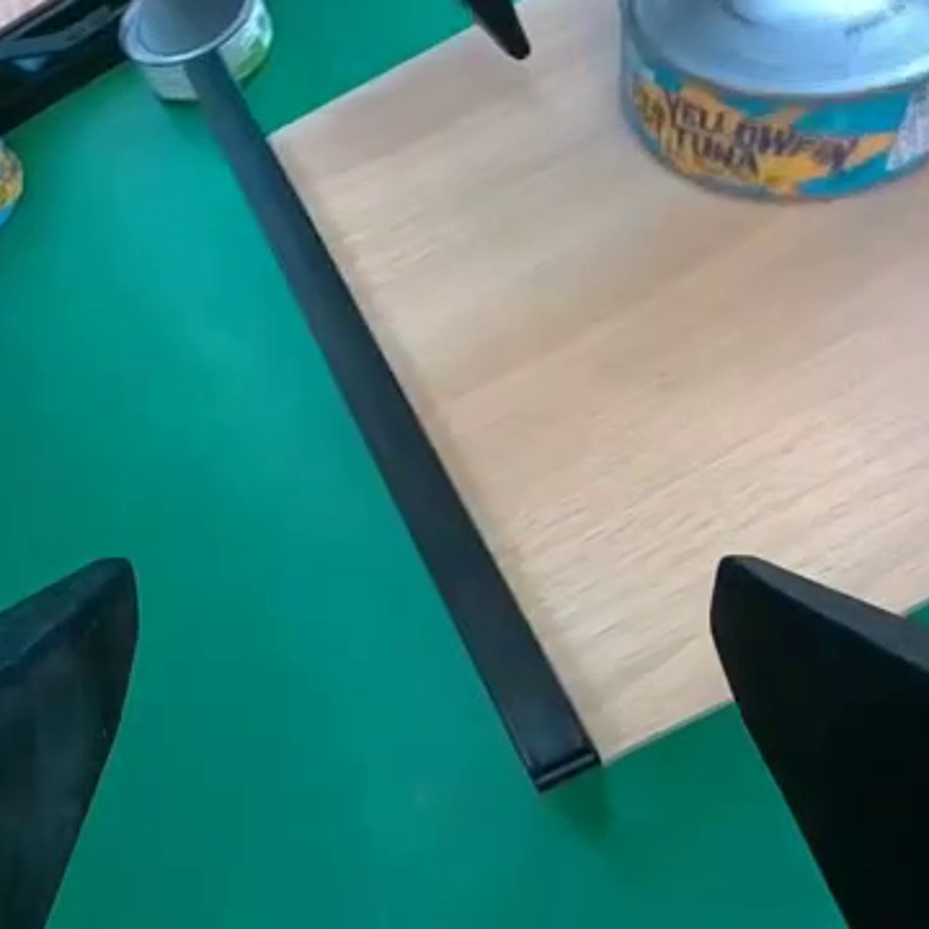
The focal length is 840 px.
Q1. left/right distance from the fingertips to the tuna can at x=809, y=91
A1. right by 0.081 m

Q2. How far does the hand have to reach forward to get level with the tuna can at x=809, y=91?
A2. 0.093 m

